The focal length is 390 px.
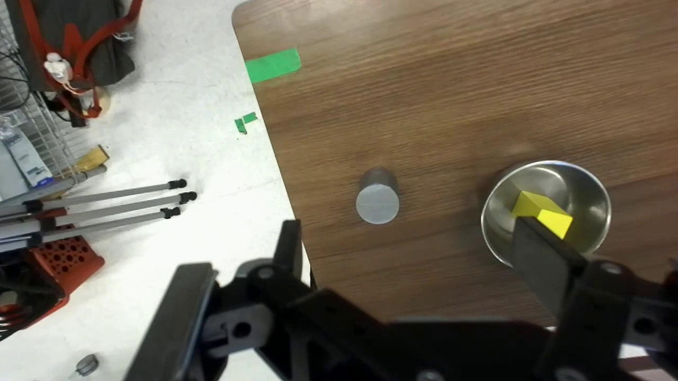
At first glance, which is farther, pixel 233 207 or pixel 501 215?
pixel 233 207

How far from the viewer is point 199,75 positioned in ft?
3.89

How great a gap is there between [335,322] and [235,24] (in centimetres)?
41.4

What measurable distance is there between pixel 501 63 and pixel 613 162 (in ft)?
0.52

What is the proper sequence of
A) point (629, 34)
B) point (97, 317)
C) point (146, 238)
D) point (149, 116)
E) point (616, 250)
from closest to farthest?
point (629, 34) → point (616, 250) → point (149, 116) → point (146, 238) → point (97, 317)

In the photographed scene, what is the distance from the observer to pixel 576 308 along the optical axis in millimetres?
92

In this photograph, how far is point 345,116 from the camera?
435mm

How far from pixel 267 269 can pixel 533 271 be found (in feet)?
0.33

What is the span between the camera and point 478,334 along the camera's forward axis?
0.302ft

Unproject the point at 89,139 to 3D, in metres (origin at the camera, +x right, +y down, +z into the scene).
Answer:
(-0.841, -0.176, 1.305)

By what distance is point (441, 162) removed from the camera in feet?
1.43

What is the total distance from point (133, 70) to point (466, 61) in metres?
1.15

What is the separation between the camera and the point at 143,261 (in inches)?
56.70

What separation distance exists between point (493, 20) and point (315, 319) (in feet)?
1.28

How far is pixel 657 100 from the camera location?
0.39 meters

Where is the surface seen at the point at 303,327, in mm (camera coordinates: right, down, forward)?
(-9, 32, 90)

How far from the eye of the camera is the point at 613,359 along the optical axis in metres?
0.07

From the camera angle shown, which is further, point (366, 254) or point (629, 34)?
point (366, 254)

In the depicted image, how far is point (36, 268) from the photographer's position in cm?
120.1

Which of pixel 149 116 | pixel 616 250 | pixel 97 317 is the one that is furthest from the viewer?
pixel 97 317

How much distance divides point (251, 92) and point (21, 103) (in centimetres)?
71.5

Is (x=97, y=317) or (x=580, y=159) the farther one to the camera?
(x=97, y=317)

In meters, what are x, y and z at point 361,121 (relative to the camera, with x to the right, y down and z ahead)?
(0.024, -0.079, 0.434)
